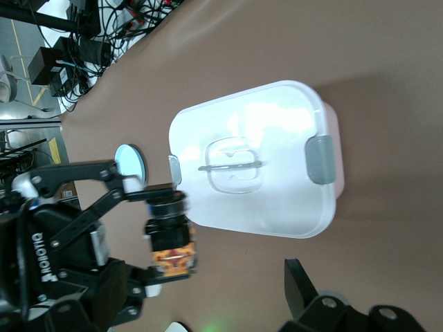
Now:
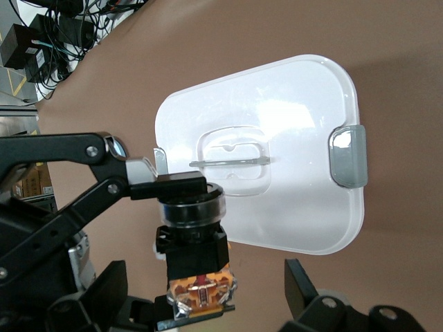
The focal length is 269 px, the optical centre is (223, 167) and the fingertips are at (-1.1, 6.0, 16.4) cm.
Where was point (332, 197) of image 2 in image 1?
[309, 192]
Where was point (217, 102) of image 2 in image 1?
[218, 117]
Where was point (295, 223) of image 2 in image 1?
[282, 213]
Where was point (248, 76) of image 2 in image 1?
[242, 97]
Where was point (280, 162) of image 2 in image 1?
[270, 165]
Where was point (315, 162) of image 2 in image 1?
[296, 164]
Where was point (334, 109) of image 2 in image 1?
[308, 123]
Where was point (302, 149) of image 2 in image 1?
[286, 154]
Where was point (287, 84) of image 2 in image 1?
[272, 103]
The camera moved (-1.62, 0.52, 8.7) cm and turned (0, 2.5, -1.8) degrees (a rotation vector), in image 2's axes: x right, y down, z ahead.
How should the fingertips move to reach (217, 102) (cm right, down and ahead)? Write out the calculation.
Match in image 1: (218, 117)
Lens distortion: small
Corrected for the turn = (218, 117) rotated by (0, -2.5, 1.8) degrees = (208, 117)
Disparity in y = 117 − 102 = 15 px
Pixels from centre = 117 − 167 = -50 px
Depth = (focal length × move down − pixels from centre × move ahead) / disparity = (269 × 0.52 − (-50) × 8.7) / 15 = (139.88 − (-435)) / 15 = 574.88 / 15 = 38.3 cm
Right of the camera = (x − centre x) × depth / focal length = (217 − 223) × 38.3 / 269 = -0.9 cm
Down from the camera = (y − centre y) × depth / focal length = (102 − 167) × 38.3 / 269 = -9.3 cm
Offset = (right, down, depth) − fingertips = (-0.9, -9.3, 38.3) − (-1.1, 6.0, 16.4) = (0.2, -15.3, 21.9) cm
Is that point where the fingertips would close? no
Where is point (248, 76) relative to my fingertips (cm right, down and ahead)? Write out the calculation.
Match in image 1: (242, 97)
Lens distortion: small
Corrected for the turn = (242, 97) rotated by (0, -2.5, 1.8) degrees = (232, 98)
Disparity in y = 98 − 76 = 22 px
Pixels from centre = 98 − 167 = -69 px
Depth = (focal length × move down − pixels from centre × move ahead) / disparity = (269 × 0.52 − (-69) × 8.7) / 22 = (139.88 − (-600.3)) / 22 = 740.18 / 22 = 33.6 cm
Right of the camera = (x − centre x) × depth / focal length = (248 − 223) × 33.6 / 269 = 3.1 cm
Down from the camera = (y − centre y) × depth / focal length = (76 − 167) × 33.6 / 269 = -11.4 cm
Offset = (right, down, depth) − fingertips = (3.1, -11.4, 33.6) − (-1.1, 6.0, 16.4) = (4.2, -17.4, 17.2) cm
Is that point where the fingertips would close? no
